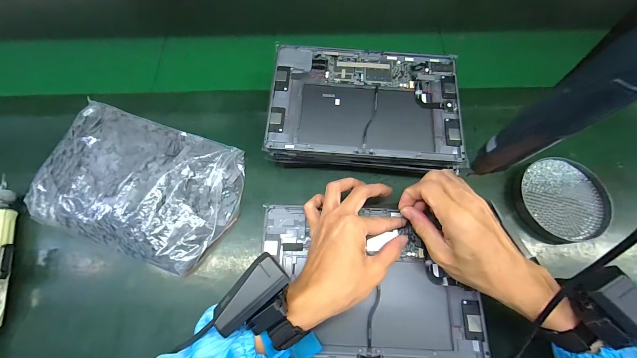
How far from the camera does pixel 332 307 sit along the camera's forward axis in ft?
0.817

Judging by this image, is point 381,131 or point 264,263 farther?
point 381,131

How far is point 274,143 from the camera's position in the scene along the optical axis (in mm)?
349

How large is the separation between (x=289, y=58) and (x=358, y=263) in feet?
0.968

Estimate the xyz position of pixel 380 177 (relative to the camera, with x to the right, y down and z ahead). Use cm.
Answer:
(8.8, -0.2, 38.7)

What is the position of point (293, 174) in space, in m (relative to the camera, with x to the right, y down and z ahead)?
(-0.036, -0.006, 0.399)

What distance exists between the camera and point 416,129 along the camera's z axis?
1.193 feet

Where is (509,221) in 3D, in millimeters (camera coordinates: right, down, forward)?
(258, 58, 368)

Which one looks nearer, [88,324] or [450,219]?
[450,219]

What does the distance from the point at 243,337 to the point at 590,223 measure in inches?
17.84

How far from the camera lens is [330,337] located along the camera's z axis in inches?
12.13

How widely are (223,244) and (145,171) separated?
5.67 inches

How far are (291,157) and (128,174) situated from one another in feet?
0.709

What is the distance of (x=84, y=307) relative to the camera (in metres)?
0.342

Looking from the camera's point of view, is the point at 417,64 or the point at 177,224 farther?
the point at 417,64

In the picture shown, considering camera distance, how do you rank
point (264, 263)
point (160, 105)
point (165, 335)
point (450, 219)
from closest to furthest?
point (264, 263) → point (450, 219) → point (165, 335) → point (160, 105)

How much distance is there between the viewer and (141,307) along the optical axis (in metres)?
0.335

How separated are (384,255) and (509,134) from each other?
16.0 cm

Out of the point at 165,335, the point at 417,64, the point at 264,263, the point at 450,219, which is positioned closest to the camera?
the point at 264,263

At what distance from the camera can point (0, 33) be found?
66.8 centimetres

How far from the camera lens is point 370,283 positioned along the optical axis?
26.3cm

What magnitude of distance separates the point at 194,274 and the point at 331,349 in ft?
0.628

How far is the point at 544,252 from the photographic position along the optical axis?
360 millimetres
